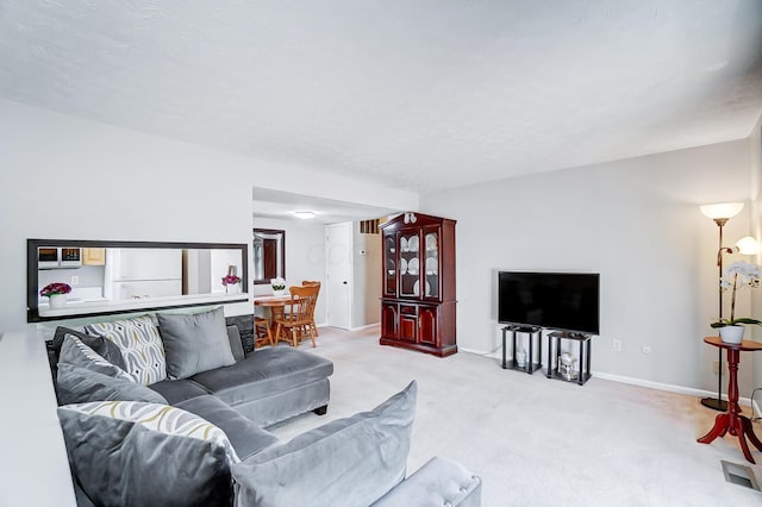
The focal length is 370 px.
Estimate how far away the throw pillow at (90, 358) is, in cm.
178.2
